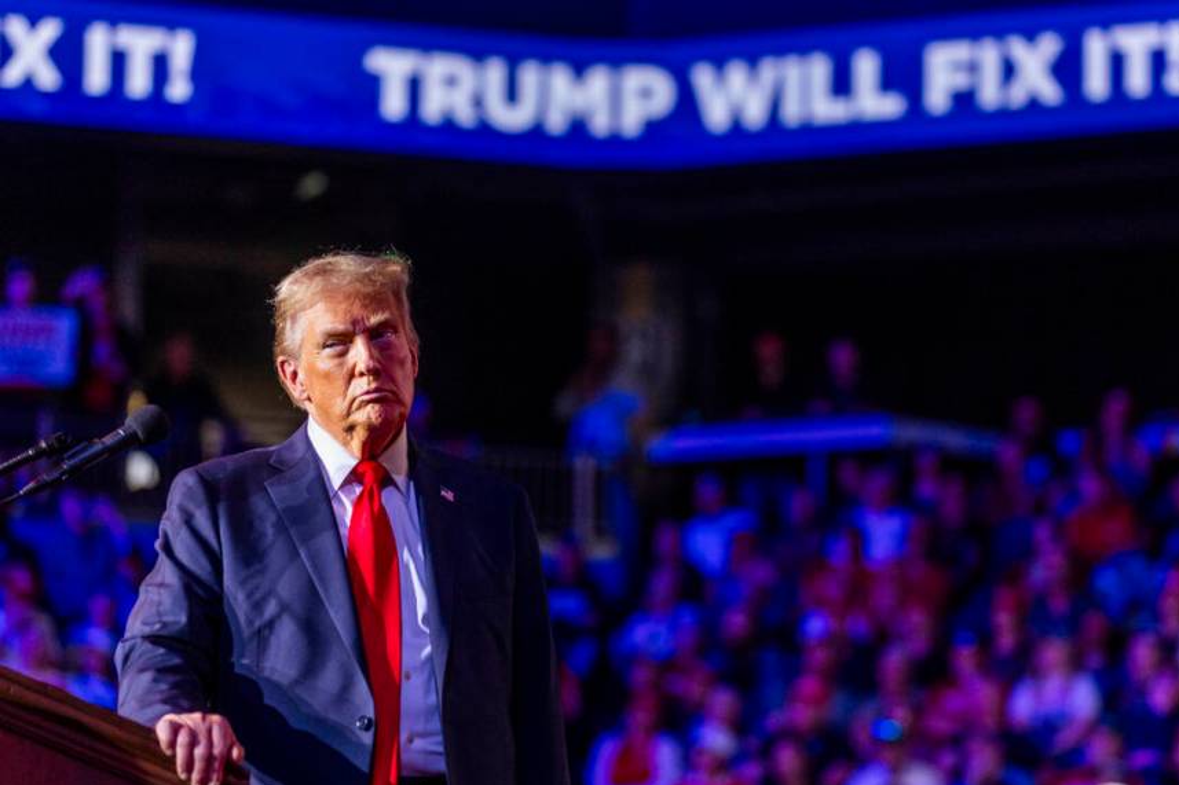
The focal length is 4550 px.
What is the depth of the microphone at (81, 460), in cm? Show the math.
Opposite edges: (0, 508), (164, 411)
Physical size across the view: about 26.7 cm
Size in the image = sqrt((164 - 0)^2 + (508 - 411)^2) = 191 px
Depth = focal length * physical size / size in the image = 4550 * 26.7 / 191 = 636.0 cm
